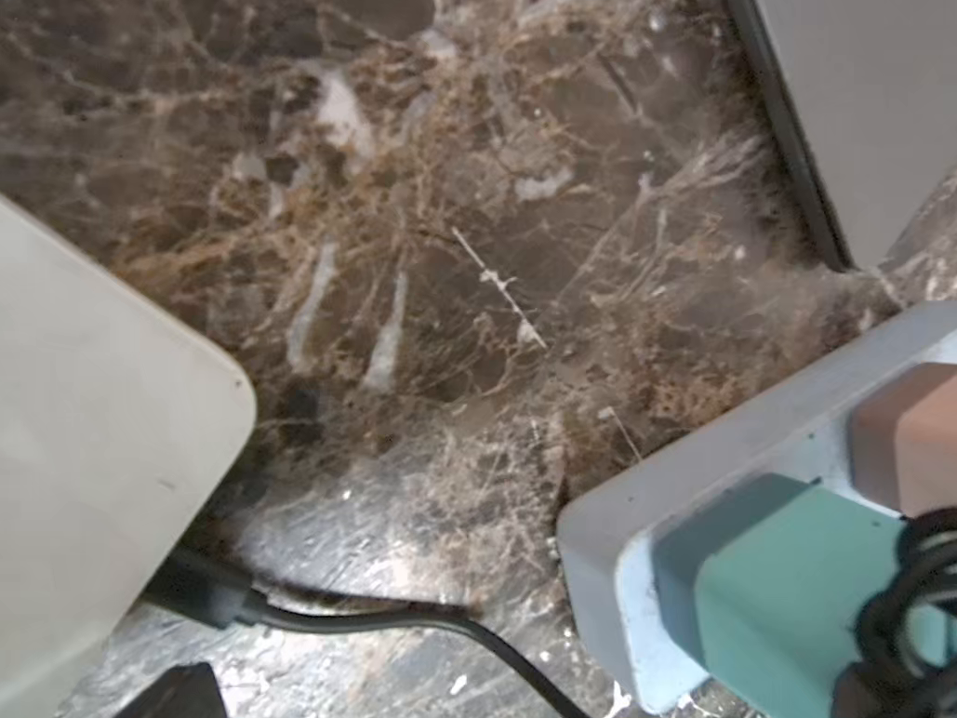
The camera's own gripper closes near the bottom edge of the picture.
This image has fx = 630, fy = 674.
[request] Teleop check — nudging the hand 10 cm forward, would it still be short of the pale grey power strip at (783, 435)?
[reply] No.
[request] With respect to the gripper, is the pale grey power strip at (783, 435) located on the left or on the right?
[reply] Right.
